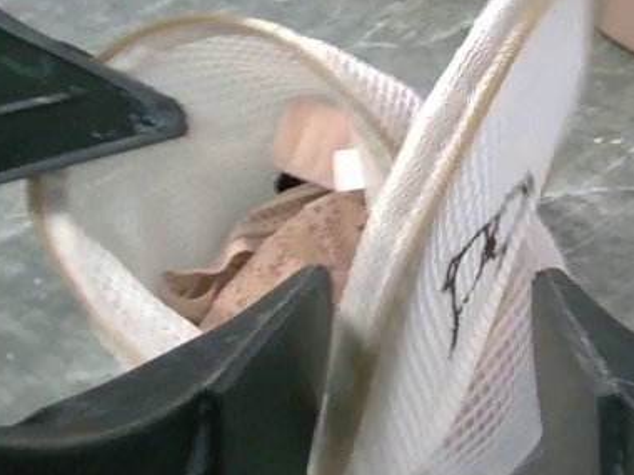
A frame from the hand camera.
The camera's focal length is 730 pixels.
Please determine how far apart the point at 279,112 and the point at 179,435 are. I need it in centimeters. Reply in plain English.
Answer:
Looks like 23.7 cm.
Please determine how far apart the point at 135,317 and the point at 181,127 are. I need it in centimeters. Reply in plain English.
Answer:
Looks like 7.2 cm.
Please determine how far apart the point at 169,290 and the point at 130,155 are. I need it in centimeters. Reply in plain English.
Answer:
Looks like 5.6 cm.
